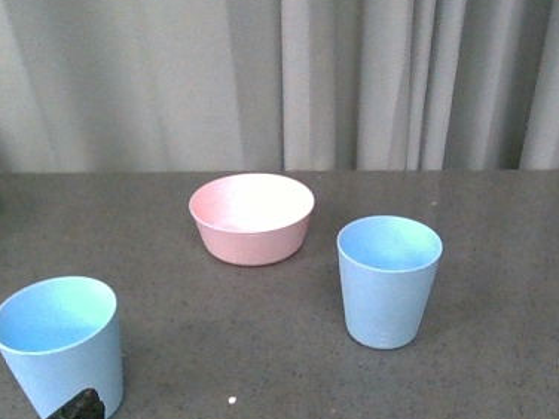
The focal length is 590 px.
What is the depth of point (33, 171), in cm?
75.3
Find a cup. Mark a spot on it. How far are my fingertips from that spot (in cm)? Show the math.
Where the fingertips would meet: at (344, 402), depth: about 10.0 cm
Cup: at (388, 254), depth: about 47.5 cm
Forward = object depth - fingertip depth = 47.5 - 10.0 = 37.5 cm
Right of the fingertips: about 6.5 cm
Down from the fingertips: about -3.5 cm
Distance = sqrt(forward^2 + right^2 + down^2) = sqrt(37.5^2 + 6.5^2 + (-3.5)^2) = 38.2 cm
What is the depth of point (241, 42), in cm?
65.0
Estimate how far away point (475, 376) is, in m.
0.436
